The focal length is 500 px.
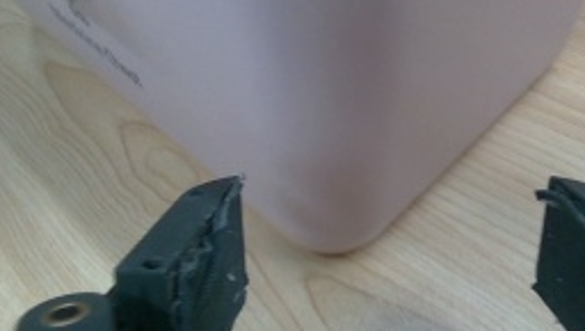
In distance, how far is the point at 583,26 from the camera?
21.0 centimetres

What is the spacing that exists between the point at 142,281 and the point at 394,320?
0.092m

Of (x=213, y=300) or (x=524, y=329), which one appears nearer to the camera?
(x=213, y=300)

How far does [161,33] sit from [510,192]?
11.9 centimetres

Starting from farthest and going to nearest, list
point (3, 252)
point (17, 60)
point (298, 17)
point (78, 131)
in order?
point (17, 60), point (78, 131), point (3, 252), point (298, 17)

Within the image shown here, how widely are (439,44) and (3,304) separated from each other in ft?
0.480

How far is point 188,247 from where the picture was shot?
74 millimetres

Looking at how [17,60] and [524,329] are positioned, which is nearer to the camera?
[524,329]

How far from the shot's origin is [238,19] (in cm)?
8.1

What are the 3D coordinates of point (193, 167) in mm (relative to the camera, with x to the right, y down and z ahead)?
(-35, 1, 183)

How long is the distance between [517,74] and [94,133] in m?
0.157

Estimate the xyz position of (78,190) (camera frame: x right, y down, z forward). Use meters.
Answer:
(-0.074, 0.009, 0.183)

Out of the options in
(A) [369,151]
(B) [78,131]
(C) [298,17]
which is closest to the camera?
(C) [298,17]

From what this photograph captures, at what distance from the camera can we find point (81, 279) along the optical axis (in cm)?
16.0

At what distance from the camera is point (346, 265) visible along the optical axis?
0.152 m

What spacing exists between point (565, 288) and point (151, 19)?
3.91 inches

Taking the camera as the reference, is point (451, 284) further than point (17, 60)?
No

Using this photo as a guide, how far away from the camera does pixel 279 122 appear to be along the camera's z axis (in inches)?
4.36

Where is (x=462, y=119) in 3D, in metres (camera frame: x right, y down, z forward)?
(0.053, -0.014, 0.150)

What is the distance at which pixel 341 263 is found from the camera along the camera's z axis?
15.2cm

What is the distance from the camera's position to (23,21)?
251 millimetres

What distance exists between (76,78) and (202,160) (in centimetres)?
8.1

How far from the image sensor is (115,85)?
0.206m
